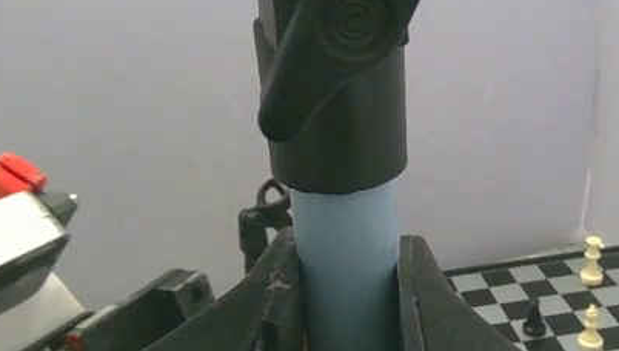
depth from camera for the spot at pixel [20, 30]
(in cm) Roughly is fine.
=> 69 cm from the camera.
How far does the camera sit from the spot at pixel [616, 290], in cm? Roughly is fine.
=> Roughly 72 cm.
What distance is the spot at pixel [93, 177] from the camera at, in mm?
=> It's 752 mm away.
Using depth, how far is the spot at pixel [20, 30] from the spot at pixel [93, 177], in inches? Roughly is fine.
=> approx 7 in
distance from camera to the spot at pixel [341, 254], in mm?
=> Around 113 mm.
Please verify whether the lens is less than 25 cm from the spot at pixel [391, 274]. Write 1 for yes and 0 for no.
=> 1
